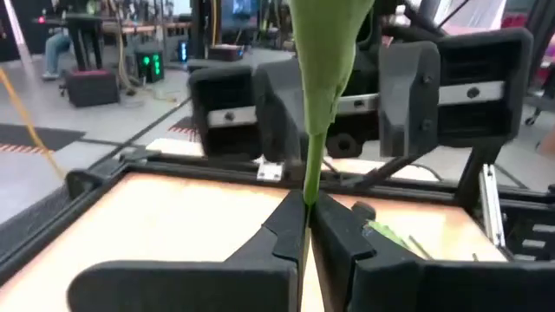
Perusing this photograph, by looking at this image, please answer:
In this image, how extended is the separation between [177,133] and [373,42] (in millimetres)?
2896

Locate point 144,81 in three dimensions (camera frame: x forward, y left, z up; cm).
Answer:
(434.2, 210.4, 121.0)

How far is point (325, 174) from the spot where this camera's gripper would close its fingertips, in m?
0.52

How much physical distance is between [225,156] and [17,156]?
287.7 cm

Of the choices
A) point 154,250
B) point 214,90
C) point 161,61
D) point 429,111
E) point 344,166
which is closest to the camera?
point 429,111

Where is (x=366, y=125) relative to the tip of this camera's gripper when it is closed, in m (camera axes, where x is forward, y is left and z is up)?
(0.067, -0.044, 0.040)

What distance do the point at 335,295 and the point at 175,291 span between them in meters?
0.05

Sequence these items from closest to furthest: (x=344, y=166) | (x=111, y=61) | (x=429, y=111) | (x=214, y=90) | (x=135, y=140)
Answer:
(x=429, y=111)
(x=214, y=90)
(x=344, y=166)
(x=135, y=140)
(x=111, y=61)

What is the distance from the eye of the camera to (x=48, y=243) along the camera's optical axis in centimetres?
40.9

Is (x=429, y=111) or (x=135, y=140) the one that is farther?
(x=135, y=140)

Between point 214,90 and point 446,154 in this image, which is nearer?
point 214,90

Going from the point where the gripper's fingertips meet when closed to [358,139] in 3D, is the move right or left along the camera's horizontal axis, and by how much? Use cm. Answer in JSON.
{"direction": "right", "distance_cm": 4.1}

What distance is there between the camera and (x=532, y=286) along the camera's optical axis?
0.112ft

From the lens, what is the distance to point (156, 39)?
4705 mm

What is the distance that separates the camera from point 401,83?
128mm

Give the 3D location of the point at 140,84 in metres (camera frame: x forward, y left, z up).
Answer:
(4.240, 2.107, 1.129)

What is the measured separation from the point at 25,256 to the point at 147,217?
0.16 meters

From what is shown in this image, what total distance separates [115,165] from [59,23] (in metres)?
3.81

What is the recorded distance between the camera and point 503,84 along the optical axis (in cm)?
15.2

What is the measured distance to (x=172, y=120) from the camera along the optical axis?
3.12m

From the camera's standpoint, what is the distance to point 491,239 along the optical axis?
50.2cm

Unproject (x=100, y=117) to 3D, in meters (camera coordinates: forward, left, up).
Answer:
(3.044, 1.962, 0.452)

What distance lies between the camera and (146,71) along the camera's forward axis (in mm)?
4342

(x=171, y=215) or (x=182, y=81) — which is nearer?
(x=171, y=215)

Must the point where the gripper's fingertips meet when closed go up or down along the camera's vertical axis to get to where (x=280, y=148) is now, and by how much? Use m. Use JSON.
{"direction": "up", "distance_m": 0.025}

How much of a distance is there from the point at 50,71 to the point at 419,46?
4.79 metres

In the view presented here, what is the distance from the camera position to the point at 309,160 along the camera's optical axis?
92mm
